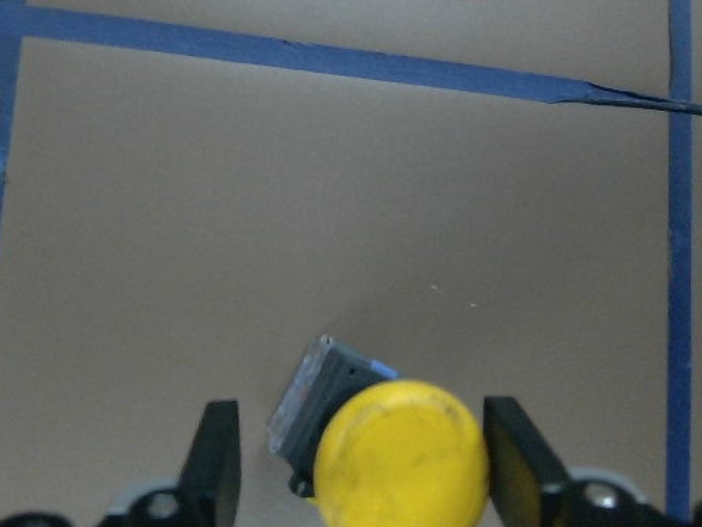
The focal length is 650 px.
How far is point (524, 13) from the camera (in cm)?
23.6
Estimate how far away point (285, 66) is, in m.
0.216
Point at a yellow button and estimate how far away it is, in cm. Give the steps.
Location: (400, 463)
Edge pixels: (317, 456), (486, 456)
Apparent size = 486 - 317 = 169 px
True size: about 3.7 cm
Distance from the camera = focal length * true size / apparent size = 650 * 3.7 / 169 = 14.2 cm
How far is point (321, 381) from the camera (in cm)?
19.4
